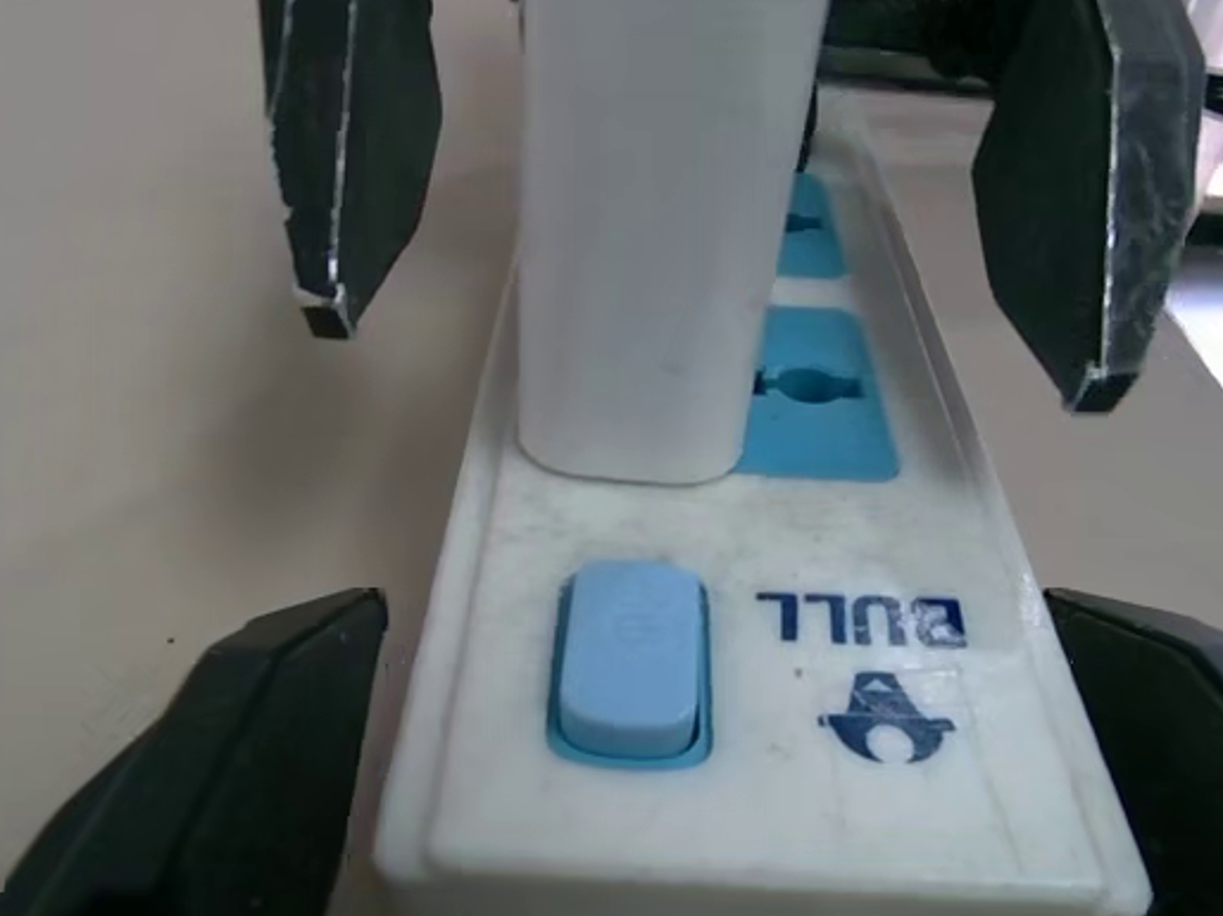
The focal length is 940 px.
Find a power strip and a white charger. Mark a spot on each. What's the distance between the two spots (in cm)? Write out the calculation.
Power strip: pixel (902, 791), depth: about 7.4 cm
White charger: pixel (662, 217), depth: about 8.1 cm
Difference across the image: about 5.1 cm
Depth difference = 8.1 - 7.4 = 0.7 cm
Distance = sqrt(difference across the image^2 + depth difference^2) = sqrt(5.1^2 + 0.7^2) = 5.1 cm
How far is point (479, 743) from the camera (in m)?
0.075
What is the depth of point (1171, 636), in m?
0.081
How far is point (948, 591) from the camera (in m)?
0.089
